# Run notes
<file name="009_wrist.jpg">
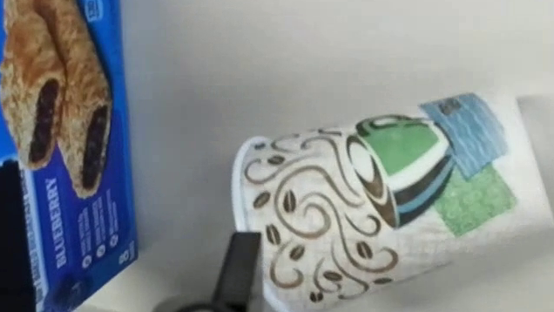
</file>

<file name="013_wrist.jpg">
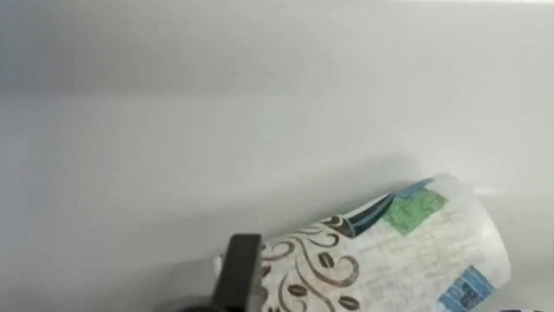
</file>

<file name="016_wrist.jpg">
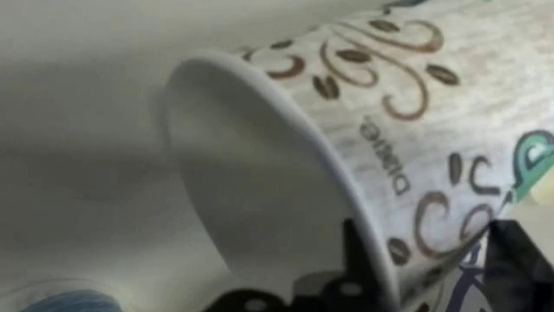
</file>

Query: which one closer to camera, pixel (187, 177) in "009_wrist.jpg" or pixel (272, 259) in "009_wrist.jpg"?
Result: pixel (272, 259) in "009_wrist.jpg"
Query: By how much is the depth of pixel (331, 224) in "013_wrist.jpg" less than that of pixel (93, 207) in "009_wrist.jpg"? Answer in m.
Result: 0.055
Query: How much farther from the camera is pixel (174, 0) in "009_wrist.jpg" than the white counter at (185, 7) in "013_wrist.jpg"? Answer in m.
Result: 0.047
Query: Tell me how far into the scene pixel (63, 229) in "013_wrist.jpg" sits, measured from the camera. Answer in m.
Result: 0.302
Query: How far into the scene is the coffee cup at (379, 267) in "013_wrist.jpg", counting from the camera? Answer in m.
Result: 0.273
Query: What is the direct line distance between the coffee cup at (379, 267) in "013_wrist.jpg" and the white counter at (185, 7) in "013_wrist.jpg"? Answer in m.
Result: 0.138
